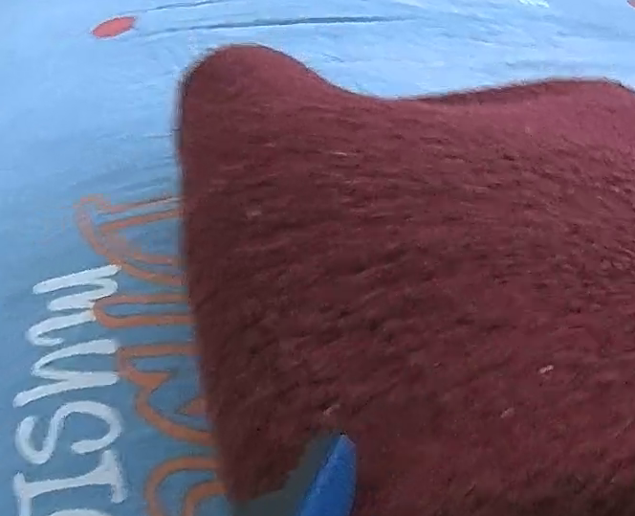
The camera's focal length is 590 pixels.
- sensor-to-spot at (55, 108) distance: 395 mm
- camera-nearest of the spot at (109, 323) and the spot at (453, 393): the spot at (453, 393)
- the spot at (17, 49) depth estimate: 478 mm
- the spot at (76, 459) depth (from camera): 211 mm
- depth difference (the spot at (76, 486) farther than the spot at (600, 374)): 58 mm
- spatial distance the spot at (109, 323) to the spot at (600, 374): 205 mm
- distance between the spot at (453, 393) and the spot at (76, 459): 155 mm
